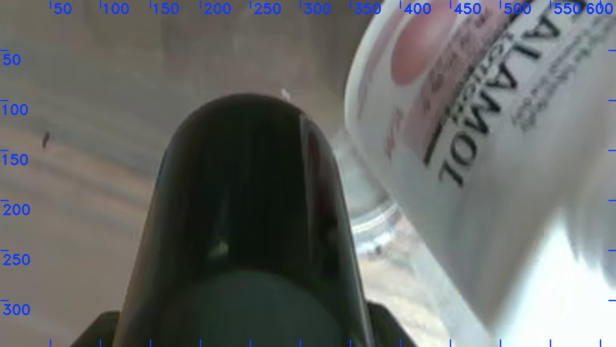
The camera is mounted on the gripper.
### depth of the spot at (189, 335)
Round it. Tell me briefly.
I'd estimate 0.07 m.

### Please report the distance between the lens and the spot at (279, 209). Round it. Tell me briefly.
The depth is 0.08 m.

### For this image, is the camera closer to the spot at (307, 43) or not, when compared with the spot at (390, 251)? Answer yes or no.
yes

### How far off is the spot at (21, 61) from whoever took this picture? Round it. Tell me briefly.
Depth: 0.16 m.

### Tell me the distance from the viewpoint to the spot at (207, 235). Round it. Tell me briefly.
The spot at (207, 235) sits about 0.08 m away.

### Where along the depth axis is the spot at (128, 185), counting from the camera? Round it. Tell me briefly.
It's about 0.18 m away.

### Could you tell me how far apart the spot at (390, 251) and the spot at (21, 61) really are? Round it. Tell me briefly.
It's about 0.13 m.

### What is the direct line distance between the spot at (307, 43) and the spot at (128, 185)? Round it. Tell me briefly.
Straight line: 0.07 m.

